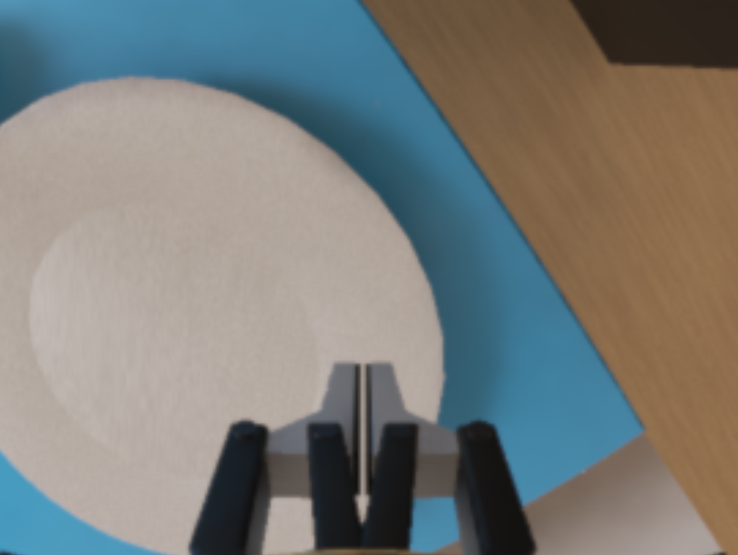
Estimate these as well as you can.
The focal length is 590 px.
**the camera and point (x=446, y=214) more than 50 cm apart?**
Nope

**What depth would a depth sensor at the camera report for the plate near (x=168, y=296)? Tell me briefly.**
I'd estimate 25.3 cm.

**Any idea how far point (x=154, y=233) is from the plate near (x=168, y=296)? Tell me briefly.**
About 3.0 cm apart.

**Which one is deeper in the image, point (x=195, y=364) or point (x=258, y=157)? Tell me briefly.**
The more distant is point (x=195, y=364).

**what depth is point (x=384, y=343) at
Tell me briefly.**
It's 25.0 cm away.

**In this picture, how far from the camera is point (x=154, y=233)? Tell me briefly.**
Looks like 24.3 cm.

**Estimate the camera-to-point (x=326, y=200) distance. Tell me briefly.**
I'd say 22.7 cm.

